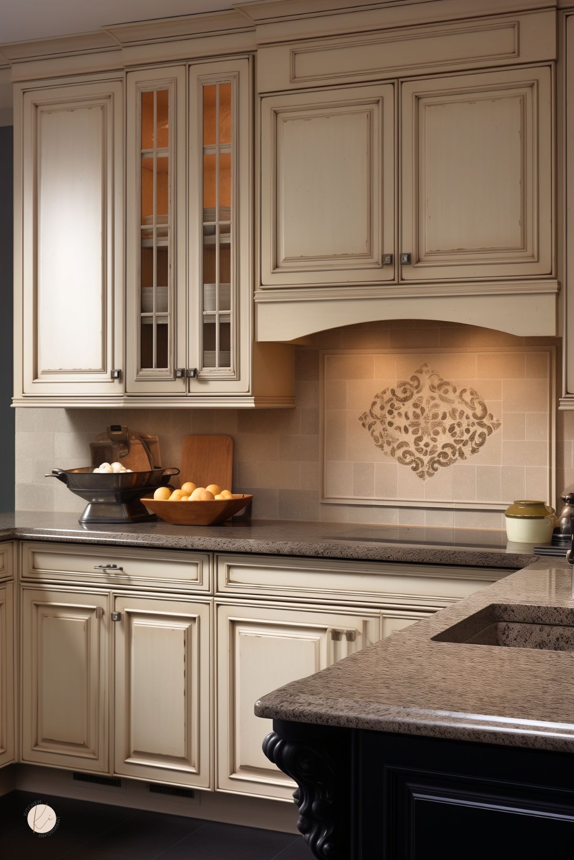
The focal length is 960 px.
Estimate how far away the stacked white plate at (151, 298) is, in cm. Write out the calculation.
Endpoints: (141, 299), (168, 299)
Real span ~ 9.9 cm
Span in the image = 168 - 141 = 27 px
Depth = focal length * real span / span in the image = 960 * 9.9 / 27 = 352.0 cm
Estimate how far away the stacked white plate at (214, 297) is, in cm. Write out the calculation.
Endpoints: (215, 283), (215, 311)
Real span ~ 10.0 cm
Span in the image = 311 - 283 = 28 px
Depth = focal length * real span / span in the image = 960 * 10.0 / 28 = 342.9 cm
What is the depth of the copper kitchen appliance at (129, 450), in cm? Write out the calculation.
Endpoints: (89, 444), (159, 451)
Real span ~ 28.3 cm
Span in the image = sqrt((159 - 89)**2 + (451 - 444)**2) = 70 px
Depth = focal length * real span / span in the image = 960 * 28.3 / 70 = 388.1 cm
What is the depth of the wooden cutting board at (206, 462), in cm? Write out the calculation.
Endpoints: (204, 434), (205, 486)
Real span ~ 20.4 cm
Span in the image = sqrt((205 - 204)**2 + (486 - 434)**2) = 52 px
Depth = focal length * real span / span in the image = 960 * 20.4 / 52 = 376.6 cm
